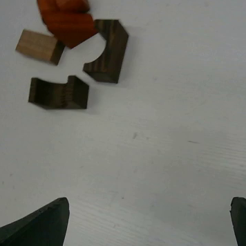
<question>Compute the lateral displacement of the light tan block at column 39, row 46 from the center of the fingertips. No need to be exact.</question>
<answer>left 14 cm</answer>
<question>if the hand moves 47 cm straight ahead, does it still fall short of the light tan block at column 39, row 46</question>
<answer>no</answer>
